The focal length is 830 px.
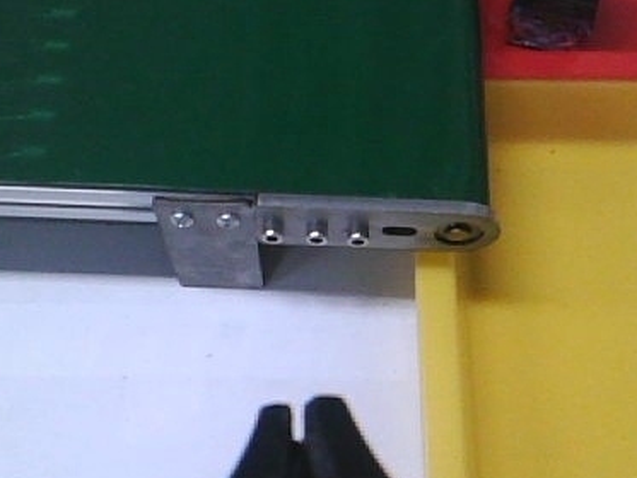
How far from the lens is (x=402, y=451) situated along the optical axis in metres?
0.31

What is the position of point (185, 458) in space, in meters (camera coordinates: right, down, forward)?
(-0.050, 0.082, 0.312)

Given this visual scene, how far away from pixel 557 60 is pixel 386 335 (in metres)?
0.13

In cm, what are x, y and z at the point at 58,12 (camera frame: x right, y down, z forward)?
(-9.7, -8.5, 31.3)

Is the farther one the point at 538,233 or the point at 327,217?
the point at 538,233

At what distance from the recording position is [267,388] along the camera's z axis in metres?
0.33

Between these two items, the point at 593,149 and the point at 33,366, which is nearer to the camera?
the point at 33,366

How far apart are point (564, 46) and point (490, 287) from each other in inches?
4.74

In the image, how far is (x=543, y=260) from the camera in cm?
34.2

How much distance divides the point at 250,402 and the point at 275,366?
0.057 feet

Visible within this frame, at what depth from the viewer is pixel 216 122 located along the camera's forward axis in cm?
29.2

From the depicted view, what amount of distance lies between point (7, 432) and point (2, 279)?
0.07 meters

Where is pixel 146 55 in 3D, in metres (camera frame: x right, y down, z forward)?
(-0.063, -0.067, 0.305)

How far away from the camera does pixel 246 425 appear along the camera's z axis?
31.7 cm

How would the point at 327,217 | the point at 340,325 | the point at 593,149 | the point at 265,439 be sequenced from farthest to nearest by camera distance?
1. the point at 593,149
2. the point at 340,325
3. the point at 327,217
4. the point at 265,439

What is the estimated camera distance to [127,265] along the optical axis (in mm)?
350

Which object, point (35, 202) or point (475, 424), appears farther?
point (475, 424)

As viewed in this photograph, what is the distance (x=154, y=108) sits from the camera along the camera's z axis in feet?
0.97

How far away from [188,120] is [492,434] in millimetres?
159

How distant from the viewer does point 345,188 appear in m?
0.28

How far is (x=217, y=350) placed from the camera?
0.33m

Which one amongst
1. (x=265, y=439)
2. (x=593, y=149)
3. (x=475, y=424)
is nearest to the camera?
(x=265, y=439)

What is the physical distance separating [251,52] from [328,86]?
32 millimetres
